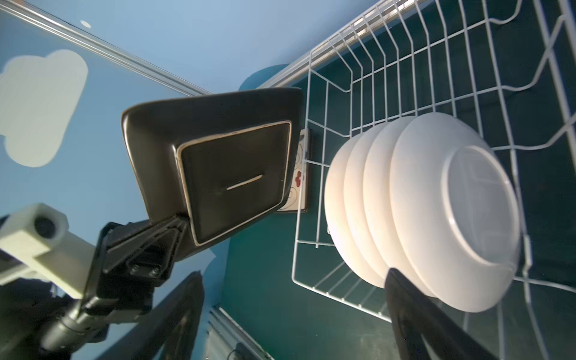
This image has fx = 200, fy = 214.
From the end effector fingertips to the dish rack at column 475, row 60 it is 419 mm.
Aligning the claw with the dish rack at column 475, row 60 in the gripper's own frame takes 296 mm to the right and 81 mm up.
